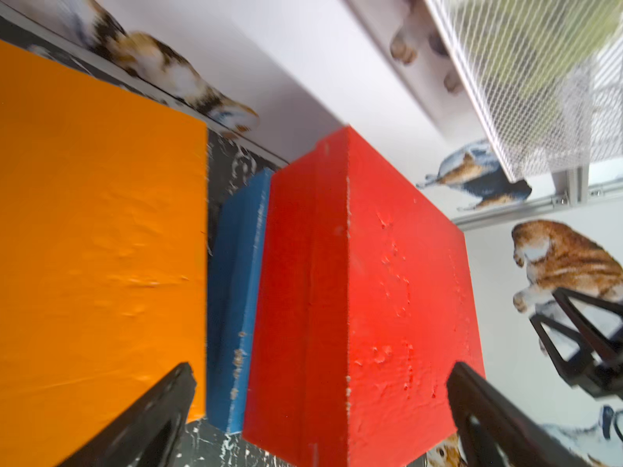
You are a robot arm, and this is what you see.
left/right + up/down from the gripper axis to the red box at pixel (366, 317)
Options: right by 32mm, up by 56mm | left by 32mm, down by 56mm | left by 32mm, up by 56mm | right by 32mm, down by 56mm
right by 32mm, down by 56mm

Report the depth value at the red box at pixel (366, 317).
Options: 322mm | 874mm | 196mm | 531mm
196mm

